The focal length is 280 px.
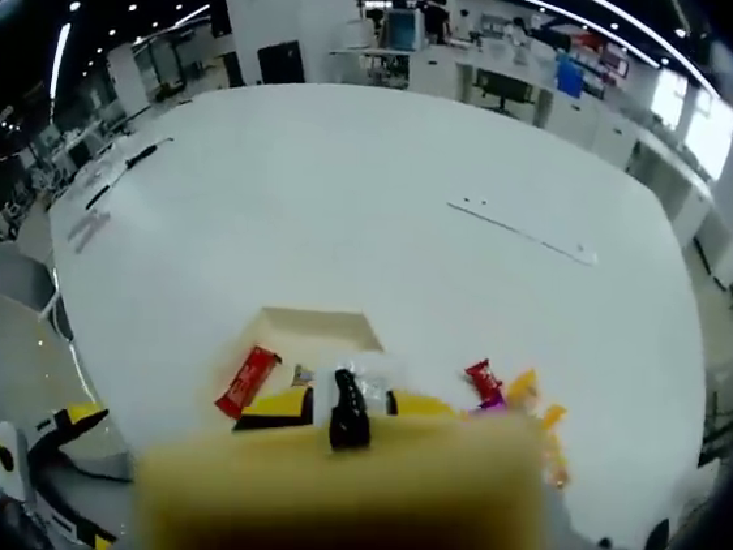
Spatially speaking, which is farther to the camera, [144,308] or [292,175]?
[292,175]

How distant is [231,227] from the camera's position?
41.0 cm

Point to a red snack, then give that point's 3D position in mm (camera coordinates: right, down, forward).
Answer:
[484,381], at (123, 110, 250)

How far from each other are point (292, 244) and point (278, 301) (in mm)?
97

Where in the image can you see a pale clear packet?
(359, 372)

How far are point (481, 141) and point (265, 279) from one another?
23.40 inches

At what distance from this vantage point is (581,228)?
1.315ft

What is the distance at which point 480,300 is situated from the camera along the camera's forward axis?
12.72 inches

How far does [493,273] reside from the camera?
13.65 inches

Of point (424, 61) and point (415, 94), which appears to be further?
point (424, 61)

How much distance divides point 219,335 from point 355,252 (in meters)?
0.21

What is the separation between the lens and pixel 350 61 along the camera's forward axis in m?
2.33

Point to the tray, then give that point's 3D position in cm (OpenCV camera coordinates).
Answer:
(317,319), at (-5.1, 4.8, 28.3)

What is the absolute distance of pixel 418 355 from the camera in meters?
0.28

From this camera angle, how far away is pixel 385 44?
5.653 ft

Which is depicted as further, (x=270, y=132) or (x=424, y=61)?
(x=424, y=61)

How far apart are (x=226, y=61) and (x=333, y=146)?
325.0 cm

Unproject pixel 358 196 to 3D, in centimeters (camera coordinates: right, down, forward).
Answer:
(-1.3, -13.2, 44.6)

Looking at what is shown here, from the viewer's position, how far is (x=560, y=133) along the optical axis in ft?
4.94

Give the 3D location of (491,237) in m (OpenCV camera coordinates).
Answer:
(0.191, -0.055, 0.386)
